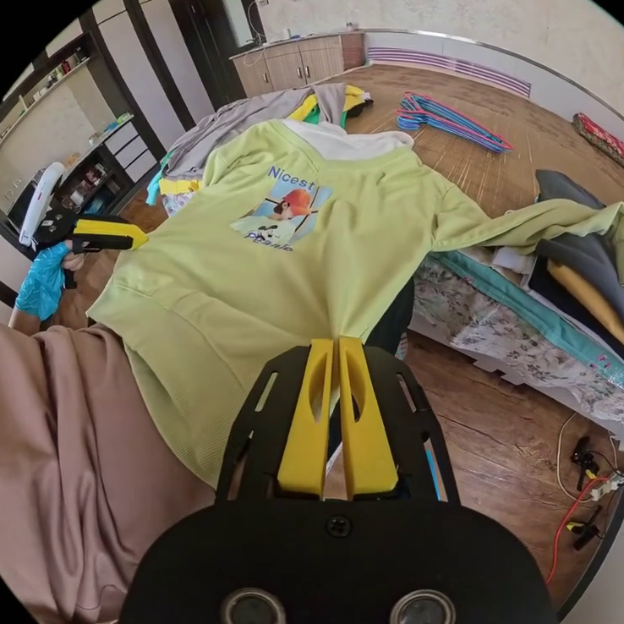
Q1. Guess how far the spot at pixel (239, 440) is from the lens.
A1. The image puts the spot at pixel (239, 440) at a depth of 0.067 m.

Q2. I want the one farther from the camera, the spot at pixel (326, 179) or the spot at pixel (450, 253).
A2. Between the spot at pixel (450, 253) and the spot at pixel (326, 179), the one that lies farther from the camera is the spot at pixel (326, 179).

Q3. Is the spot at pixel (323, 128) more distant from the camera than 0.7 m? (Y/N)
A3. N.

